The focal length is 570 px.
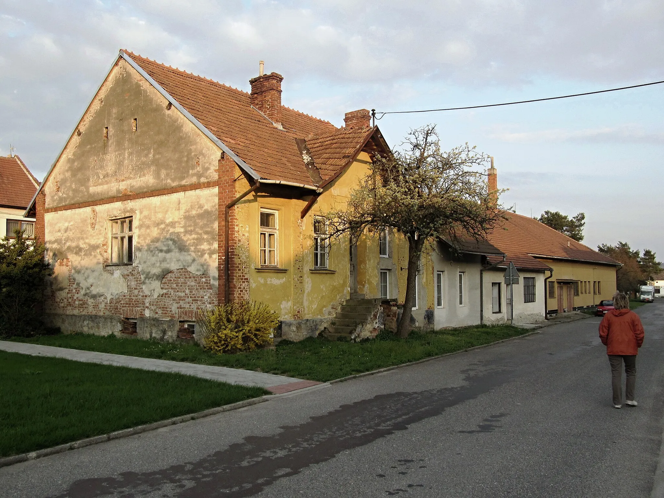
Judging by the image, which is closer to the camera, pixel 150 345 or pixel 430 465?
pixel 430 465

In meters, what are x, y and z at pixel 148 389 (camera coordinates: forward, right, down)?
(9.27, -2.97, 2.28)

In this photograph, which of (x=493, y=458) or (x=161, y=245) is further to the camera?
(x=161, y=245)

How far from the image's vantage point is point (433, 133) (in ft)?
53.9

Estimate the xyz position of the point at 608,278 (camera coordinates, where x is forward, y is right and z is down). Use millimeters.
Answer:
(48938, 23690, 2512)

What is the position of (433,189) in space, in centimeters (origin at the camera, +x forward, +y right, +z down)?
(1602, 285, -168)

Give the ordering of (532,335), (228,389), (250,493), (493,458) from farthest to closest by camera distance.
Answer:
(532,335)
(228,389)
(493,458)
(250,493)

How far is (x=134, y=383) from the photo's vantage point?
9.75m

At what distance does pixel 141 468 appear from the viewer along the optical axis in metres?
5.82

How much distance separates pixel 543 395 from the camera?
31.1ft

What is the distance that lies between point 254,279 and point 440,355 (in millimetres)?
5246

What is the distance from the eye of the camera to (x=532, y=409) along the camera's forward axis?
8445 millimetres

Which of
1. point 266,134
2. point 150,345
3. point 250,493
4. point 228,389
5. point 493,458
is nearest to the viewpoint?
point 250,493

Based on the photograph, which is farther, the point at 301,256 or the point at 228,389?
the point at 301,256

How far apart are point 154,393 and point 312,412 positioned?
261 cm

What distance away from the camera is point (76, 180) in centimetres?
1909

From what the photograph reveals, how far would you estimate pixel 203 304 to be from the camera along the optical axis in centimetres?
1507

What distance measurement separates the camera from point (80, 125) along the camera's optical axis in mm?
19156

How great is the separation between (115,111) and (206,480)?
15171 millimetres

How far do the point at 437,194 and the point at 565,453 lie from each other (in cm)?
1025

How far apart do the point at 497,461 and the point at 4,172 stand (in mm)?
30257

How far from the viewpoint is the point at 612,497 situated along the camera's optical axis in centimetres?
496

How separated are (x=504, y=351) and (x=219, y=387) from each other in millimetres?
9824
